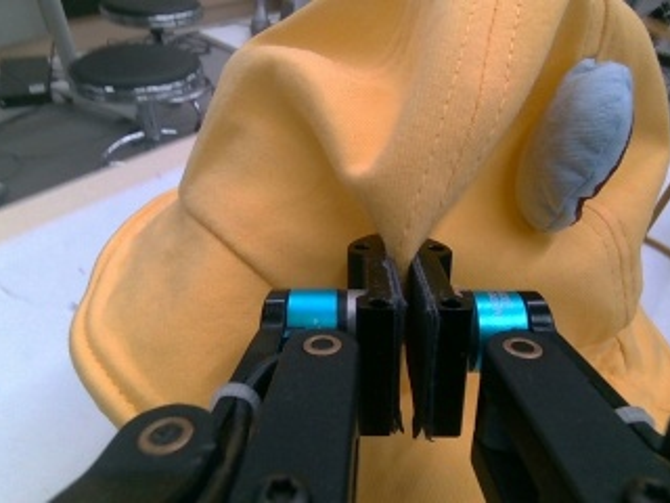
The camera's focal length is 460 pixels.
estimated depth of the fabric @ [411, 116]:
117 mm
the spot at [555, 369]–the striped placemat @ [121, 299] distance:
not in frame
